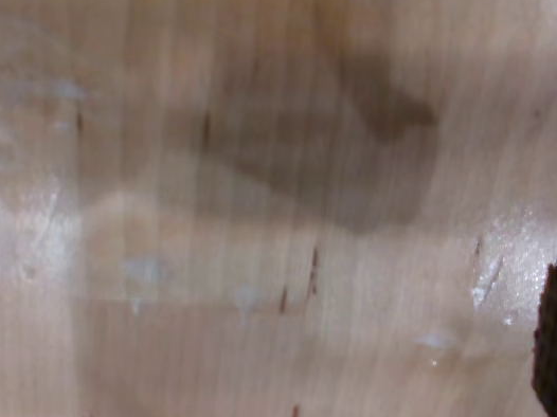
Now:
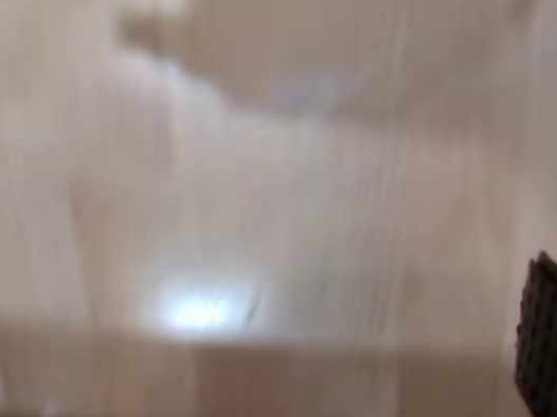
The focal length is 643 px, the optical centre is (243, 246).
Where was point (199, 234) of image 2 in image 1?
out of view
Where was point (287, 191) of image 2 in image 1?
out of view
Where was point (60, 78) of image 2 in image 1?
out of view
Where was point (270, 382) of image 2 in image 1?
out of view
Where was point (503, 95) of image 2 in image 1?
out of view
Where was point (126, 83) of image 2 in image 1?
out of view
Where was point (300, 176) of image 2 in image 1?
out of view
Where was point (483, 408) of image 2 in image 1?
out of view
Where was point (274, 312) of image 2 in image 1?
out of view
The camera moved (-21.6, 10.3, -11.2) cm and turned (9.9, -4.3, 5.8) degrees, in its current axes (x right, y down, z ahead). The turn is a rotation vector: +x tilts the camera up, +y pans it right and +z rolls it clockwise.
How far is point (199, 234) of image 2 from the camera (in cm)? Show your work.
In image 1: out of view, so can't triangulate
Estimated depth ≈ 26.5 cm
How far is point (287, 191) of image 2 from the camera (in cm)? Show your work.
In image 1: out of view, so can't triangulate
Estimated depth ≈ 25.6 cm
